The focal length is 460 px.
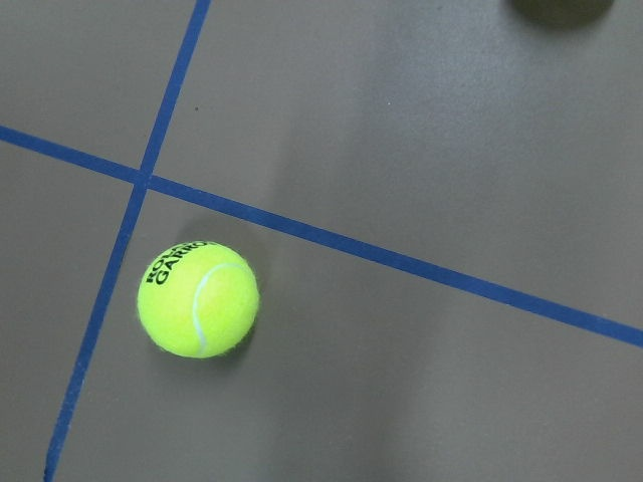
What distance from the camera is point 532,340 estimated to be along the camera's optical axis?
291 mm

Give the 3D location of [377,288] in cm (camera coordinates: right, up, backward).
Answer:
(3.6, -3.2, -30.2)

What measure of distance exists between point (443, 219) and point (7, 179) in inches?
12.20

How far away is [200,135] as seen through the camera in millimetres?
319

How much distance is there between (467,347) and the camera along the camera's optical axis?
29.5 cm

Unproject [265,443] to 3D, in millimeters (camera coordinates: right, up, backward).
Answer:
(-37, -135, -307)

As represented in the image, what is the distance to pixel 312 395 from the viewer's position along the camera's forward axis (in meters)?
0.305

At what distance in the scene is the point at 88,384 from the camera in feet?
1.059

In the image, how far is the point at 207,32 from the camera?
12.65 inches

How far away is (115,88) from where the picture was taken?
12.89 inches

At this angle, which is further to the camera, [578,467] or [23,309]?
[23,309]

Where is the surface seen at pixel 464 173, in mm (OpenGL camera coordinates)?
(92, 43, -298)

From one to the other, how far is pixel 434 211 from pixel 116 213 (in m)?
0.218

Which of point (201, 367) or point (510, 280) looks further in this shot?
point (201, 367)

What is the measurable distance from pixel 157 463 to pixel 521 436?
0.789 feet

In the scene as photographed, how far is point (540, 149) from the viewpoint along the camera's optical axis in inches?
11.56

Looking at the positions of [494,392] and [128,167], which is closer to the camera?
[494,392]

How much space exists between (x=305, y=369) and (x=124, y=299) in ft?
0.443

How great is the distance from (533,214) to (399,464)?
0.181 meters

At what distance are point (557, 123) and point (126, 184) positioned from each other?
0.290m

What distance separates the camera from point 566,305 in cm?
28.9
